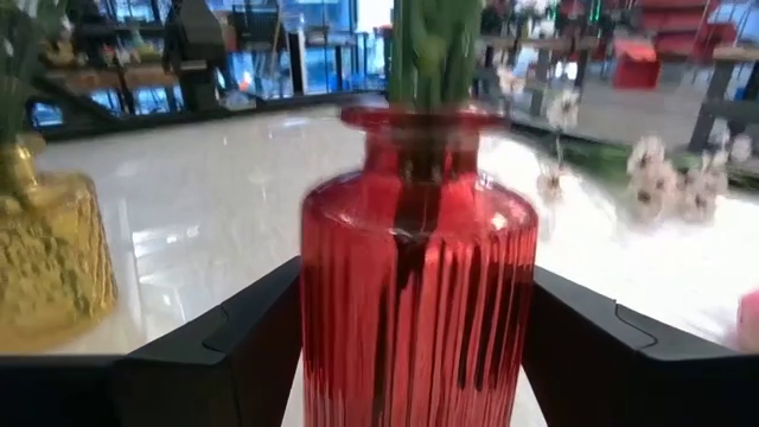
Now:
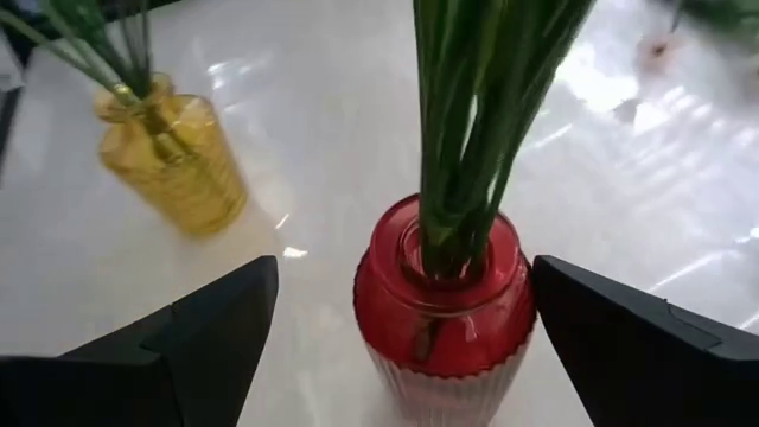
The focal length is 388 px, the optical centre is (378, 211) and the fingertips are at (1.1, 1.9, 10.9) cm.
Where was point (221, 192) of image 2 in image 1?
[74, 283]
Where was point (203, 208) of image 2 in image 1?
[43, 303]
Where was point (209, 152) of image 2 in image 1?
[68, 227]
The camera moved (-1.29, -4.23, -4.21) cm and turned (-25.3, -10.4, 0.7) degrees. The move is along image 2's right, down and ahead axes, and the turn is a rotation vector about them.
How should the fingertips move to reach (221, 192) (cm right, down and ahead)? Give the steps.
Match in image 1: (74, 283)
Lens distortion: small
With the camera's turn undone = (74, 283) rotated by (25.3, 10.4, -0.7) degrees = (171, 113)
Disparity in y = 113 - 192 = -79 px
Pixels from centre = 113 - 211 = -98 px
Depth = (focal length * move down - pixels from centre * move ahead) / disparity = (388 * (-4.23) - (-98) * (-4.21)) / (-79) = (-1641.24 - 412.58) / (-79) = -2053.82 / (-79) = 26.0 cm
Right of the camera = (x - centre x) * depth / focal length = (221 - 378) * 26.0 / 388 = -10.5 cm
Down from the camera = (y - centre y) * depth / focal length = (192 - 211) * 26.0 / 388 = -1.3 cm
From the fingertips = (right, down, depth) - fingertips = (-10.5, -1.3, 26.0) - (1.1, 1.9, 10.9) = (-11.6, -3.2, 15.1) cm
If I closed now, would that point be between the fingertips? no
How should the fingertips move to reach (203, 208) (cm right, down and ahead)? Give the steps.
Match in image 1: (43, 303)
Lens distortion: small
With the camera's turn undone = (43, 303) rotated by (25.3, 10.4, -0.7) degrees = (152, 131)
Disparity in y = 131 - 208 = -77 px
Pixels from centre = 131 - 211 = -80 px
Depth = (focal length * move down - pixels from centre * move ahead) / disparity = (388 * (-4.23) - (-80) * (-4.21)) / (-77) = (-1641.24 - 336.8) / (-77) = -1978.04 / (-77) = 25.7 cm
Right of the camera = (x - centre x) * depth / focal length = (203 - 378) * 25.7 / 388 = -11.6 cm
Down from the camera = (y - centre y) * depth / focal length = (208 - 211) * 25.7 / 388 = -0.2 cm
From the fingertips = (right, down, depth) - fingertips = (-11.6, -0.2, 25.7) - (1.1, 1.9, 10.9) = (-12.7, -2.1, 14.8) cm
If I closed now, would that point be between the fingertips? no
